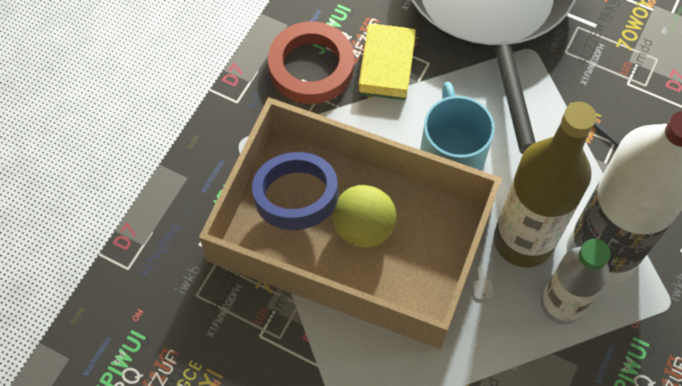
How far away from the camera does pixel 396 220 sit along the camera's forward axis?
1186 mm

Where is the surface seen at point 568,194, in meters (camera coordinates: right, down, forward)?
(0.234, 0.001, 0.988)

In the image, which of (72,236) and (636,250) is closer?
(636,250)

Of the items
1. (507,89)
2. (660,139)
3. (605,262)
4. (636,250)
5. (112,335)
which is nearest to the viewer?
(660,139)

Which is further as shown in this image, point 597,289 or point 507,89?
point 507,89

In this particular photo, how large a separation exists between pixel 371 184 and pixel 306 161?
4.05 inches

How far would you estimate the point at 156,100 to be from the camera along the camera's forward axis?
2.001 metres

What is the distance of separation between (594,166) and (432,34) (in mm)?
283

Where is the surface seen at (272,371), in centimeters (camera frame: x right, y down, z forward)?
(-7.9, 20.6, 110.7)

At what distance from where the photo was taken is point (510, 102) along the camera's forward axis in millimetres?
1197

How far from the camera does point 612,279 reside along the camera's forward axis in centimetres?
113.8

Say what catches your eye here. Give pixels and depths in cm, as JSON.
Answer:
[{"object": "key", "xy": [482, 286], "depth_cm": 114.9}, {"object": "sponge", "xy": [387, 62], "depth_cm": 125.9}]

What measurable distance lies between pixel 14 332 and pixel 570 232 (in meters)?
1.095

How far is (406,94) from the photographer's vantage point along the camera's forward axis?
1.251m

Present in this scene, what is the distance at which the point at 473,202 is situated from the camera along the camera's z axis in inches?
47.12

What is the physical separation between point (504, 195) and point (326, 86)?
269 millimetres

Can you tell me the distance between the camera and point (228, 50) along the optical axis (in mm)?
2056

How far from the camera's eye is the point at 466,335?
3.694ft
